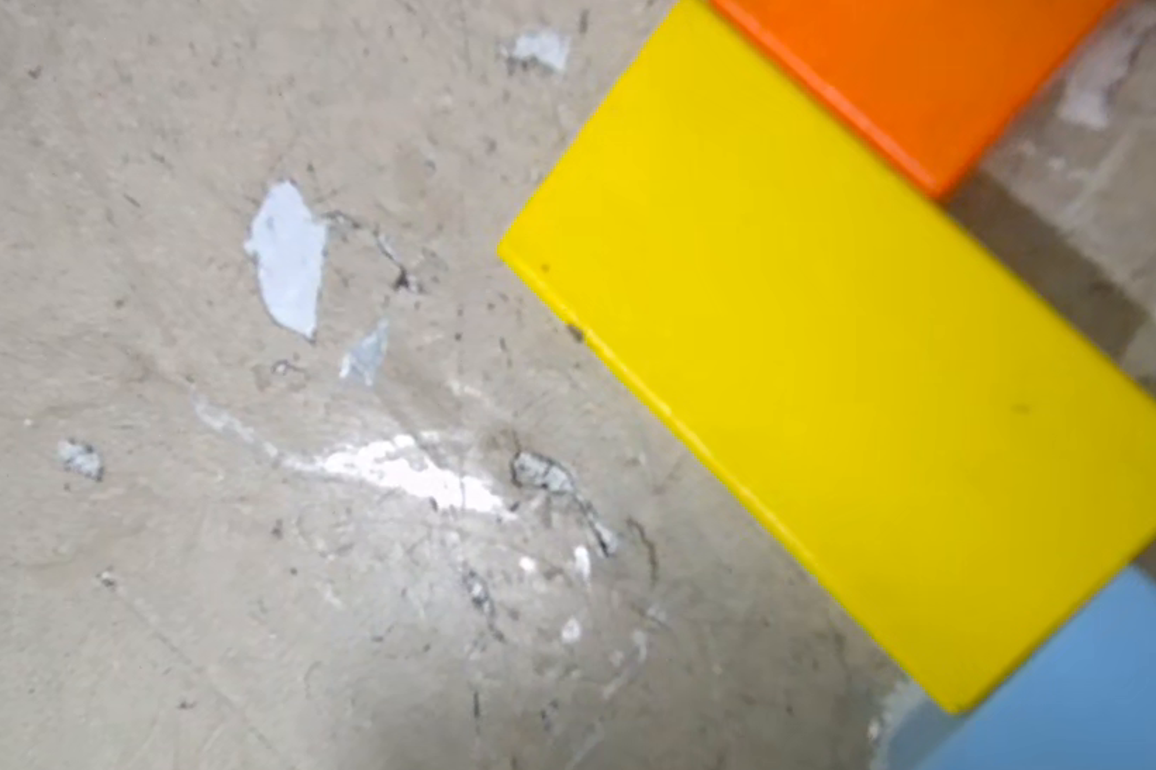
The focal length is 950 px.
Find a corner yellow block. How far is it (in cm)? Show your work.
Position in the image: (948, 453)
Endpoints: (579, 133), (1093, 593)
Span in pixels = √((1093 − 579)² + (593 − 133)²) = 690 px
Real span ≈ 6.0 cm
Distance = focal length × real span / span in pixels = 950 × 6.0 / 690 = 8.3 cm
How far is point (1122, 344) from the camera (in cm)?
9.1
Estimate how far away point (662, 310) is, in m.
0.09
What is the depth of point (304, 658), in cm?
12.4
